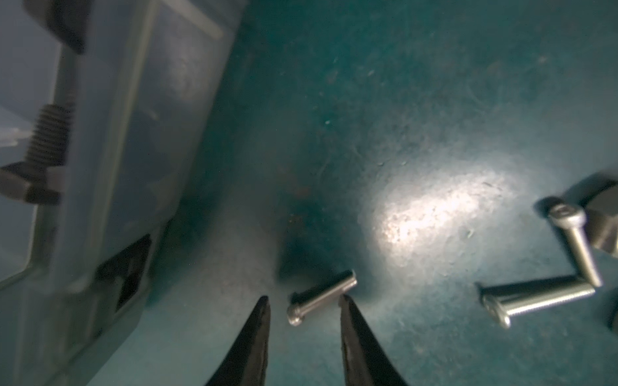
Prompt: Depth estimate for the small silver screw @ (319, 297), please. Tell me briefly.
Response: The distance between the lens and the small silver screw @ (319, 297) is 4.1 in.

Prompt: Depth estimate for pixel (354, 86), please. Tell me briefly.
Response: The distance between the lens and pixel (354, 86) is 3.1 in.

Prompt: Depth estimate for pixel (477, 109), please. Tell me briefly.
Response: The distance between the lens and pixel (477, 109) is 3.1 in.

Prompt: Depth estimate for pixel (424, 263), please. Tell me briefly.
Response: The distance between the lens and pixel (424, 263) is 3.8 in.

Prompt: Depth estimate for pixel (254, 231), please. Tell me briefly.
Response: The distance between the lens and pixel (254, 231) is 3.9 in.

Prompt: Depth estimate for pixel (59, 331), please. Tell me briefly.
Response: The distance between the lens and pixel (59, 331) is 2.4 in.

